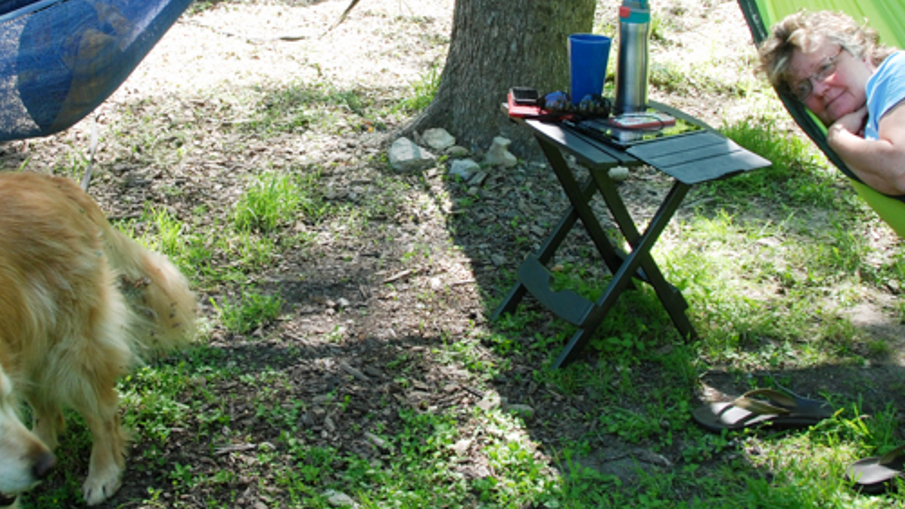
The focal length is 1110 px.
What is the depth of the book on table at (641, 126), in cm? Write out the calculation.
Edge pixels: (573, 124), (694, 129)
True size ≈ 31.0 cm
Apparent size = √((694 − 573)² + (129 − 124)²) = 121 px
Depth = focal length × true size ÷ apparent size = 1110 × 31.0 ÷ 121 = 284.4 cm
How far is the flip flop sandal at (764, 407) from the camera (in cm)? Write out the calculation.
Edge pixels: (693, 416), (832, 407)
True size ≈ 32.0 cm
Apparent size = √((832 − 693)² + (416 − 407)²) = 139 px
Depth = focal length × true size ÷ apparent size = 1110 × 32.0 ÷ 139 = 255.5 cm
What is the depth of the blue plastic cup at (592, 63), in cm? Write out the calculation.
Edge pixels: (578, 32), (580, 102)
True size ≈ 18.7 cm
Apparent size = √((580 − 578)² + (102 − 32)²) = 70 px
Depth = focal length × true size ÷ apparent size = 1110 × 18.7 ÷ 70 = 296.5 cm
